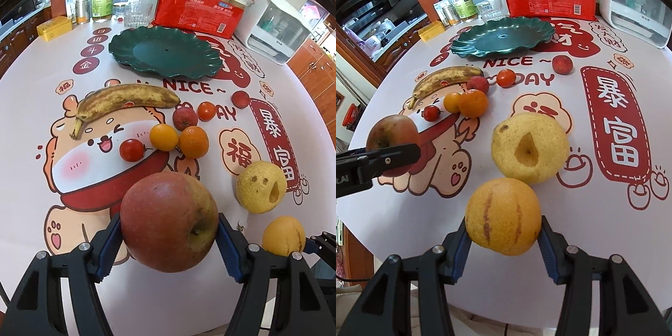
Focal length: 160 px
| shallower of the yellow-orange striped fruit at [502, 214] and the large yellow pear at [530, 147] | yellow-orange striped fruit |
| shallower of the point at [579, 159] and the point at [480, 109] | point at [579, 159] |
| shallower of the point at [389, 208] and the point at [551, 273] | point at [551, 273] |
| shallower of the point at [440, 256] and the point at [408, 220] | point at [440, 256] |
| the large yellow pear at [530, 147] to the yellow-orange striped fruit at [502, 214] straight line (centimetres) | 6 |
